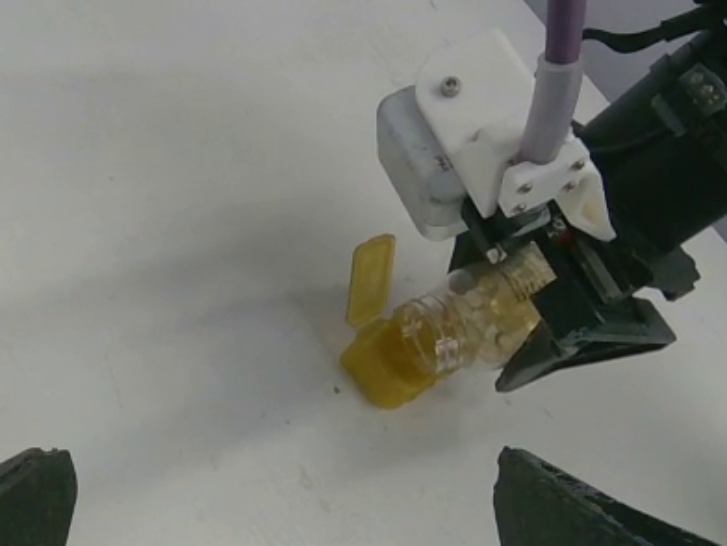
**Question:** My fingers vs the bottle at pixel (473, 322): how far apart, left to right? No need to be exact.
**Answer:** 0.09 m right, roughly.

